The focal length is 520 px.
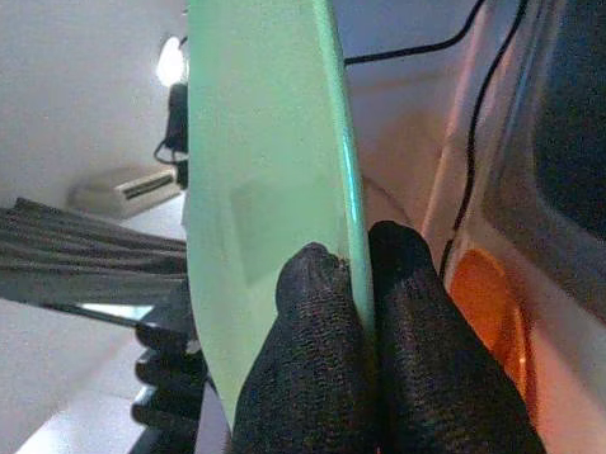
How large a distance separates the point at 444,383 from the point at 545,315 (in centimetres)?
28.2

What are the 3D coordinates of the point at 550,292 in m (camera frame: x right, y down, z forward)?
(0.150, 0.040, 0.308)

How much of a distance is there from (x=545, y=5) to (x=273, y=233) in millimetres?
378

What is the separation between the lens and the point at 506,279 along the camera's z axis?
14.60 inches

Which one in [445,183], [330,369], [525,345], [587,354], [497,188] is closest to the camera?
[330,369]

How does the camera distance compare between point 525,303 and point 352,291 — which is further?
point 525,303

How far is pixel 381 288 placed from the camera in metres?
0.08

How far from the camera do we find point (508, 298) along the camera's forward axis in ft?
1.17

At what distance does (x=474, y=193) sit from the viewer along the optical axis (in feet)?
1.68

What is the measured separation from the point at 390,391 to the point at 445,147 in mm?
502

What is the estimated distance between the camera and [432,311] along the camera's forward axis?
70mm

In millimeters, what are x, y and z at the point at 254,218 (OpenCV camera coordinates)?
(-18, -3, 192)

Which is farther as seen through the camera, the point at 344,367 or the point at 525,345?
the point at 525,345

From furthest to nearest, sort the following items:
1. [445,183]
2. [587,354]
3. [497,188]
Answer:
[445,183] → [497,188] → [587,354]

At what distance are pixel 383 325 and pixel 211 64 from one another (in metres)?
0.16

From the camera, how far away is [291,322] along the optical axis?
72mm

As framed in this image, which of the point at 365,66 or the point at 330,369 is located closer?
the point at 330,369

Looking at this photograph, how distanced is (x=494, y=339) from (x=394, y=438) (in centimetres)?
33.1

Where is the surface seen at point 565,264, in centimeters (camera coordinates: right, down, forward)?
(15.4, 2.2, 29.7)

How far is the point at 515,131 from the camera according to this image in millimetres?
438

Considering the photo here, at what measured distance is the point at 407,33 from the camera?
1.680 feet

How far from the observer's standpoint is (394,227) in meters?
0.09

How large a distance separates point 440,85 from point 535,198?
0.638 ft
